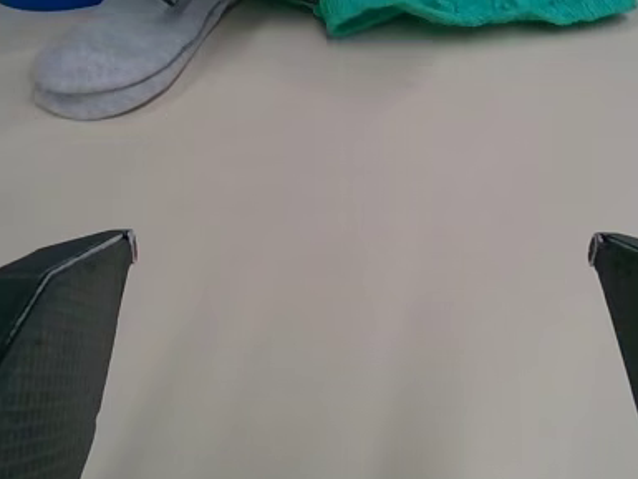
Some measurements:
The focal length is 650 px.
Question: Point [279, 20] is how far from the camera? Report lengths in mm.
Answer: 406 mm

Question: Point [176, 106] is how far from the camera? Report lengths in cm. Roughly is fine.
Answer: 34 cm

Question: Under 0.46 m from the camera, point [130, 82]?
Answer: yes

